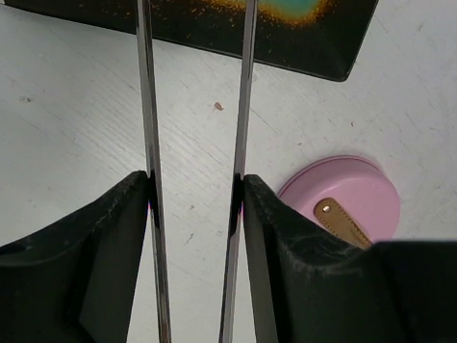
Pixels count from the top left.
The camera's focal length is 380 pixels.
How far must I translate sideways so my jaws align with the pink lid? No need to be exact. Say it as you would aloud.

Right by one hundred ten millimetres.

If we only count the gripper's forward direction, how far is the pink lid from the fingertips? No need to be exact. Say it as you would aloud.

Seventy-two millimetres.

